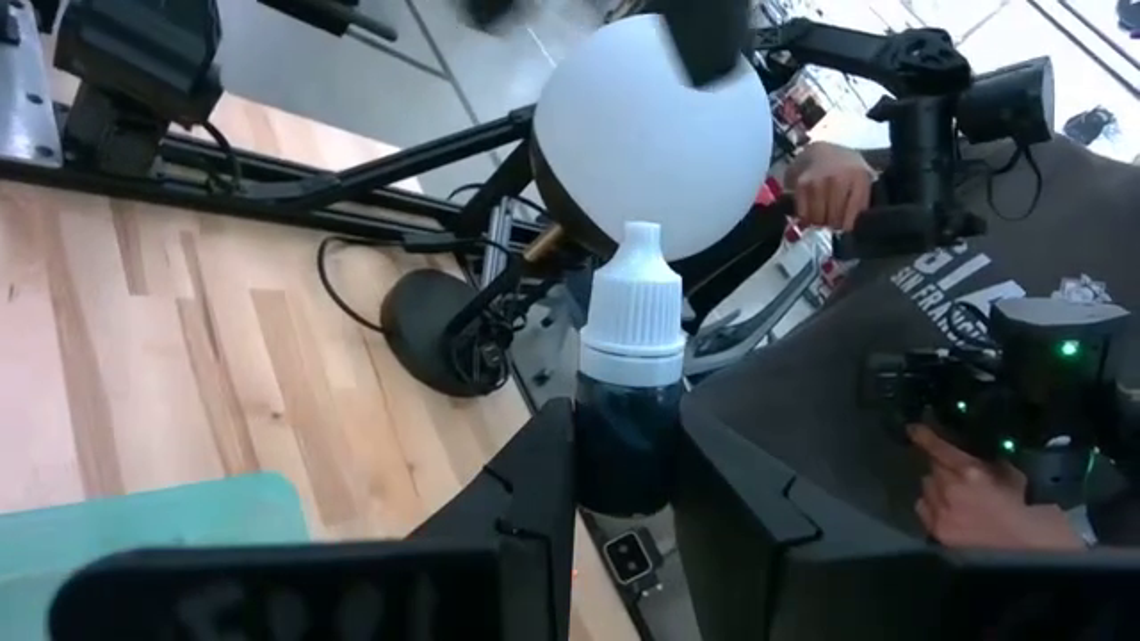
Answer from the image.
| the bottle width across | 0.6 inches. |
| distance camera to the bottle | 3.5 inches. |
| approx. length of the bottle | 1.9 inches. |
